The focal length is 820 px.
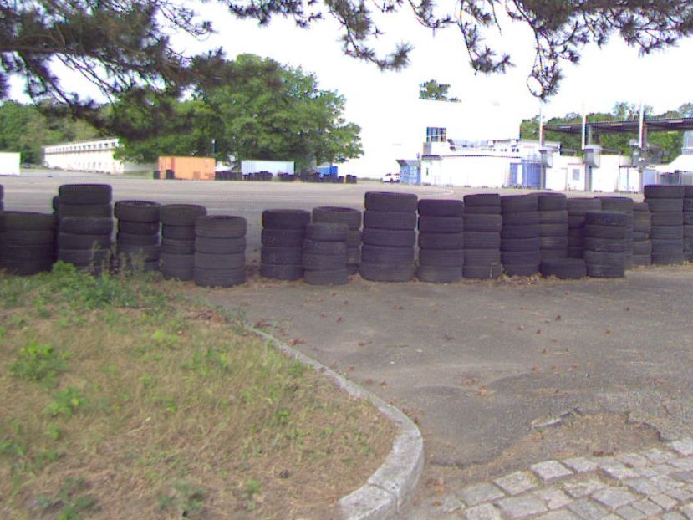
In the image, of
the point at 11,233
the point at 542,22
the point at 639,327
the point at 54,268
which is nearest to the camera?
the point at 542,22

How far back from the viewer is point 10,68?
1254 centimetres

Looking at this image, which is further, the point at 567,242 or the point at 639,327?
the point at 567,242

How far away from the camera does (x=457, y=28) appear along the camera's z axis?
7622 mm

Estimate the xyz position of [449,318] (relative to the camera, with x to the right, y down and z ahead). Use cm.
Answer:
(102, 55, 809)

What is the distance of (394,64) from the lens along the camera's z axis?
6676mm

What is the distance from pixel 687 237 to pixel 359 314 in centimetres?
767

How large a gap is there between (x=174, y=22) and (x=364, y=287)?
4022 millimetres

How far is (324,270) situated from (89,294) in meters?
4.13

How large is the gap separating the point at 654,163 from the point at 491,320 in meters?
68.6

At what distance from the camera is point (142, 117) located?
1125 centimetres

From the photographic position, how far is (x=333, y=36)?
6.92 m

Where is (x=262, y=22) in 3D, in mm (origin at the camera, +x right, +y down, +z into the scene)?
(-1257, -3459, 12378)

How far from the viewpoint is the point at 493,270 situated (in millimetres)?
11704

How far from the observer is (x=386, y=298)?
9.24 meters

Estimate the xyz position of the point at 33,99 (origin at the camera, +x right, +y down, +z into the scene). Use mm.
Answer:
(-4185, -2089, 11422)

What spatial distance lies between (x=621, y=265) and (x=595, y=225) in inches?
52.6

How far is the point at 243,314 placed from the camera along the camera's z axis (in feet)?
26.0

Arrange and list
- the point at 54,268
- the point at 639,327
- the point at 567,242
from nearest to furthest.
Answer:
the point at 639,327 < the point at 54,268 < the point at 567,242

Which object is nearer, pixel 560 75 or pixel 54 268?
pixel 560 75

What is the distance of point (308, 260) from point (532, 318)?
3392 millimetres

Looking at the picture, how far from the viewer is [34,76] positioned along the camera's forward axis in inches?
438

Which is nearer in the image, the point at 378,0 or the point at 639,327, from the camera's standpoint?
the point at 639,327
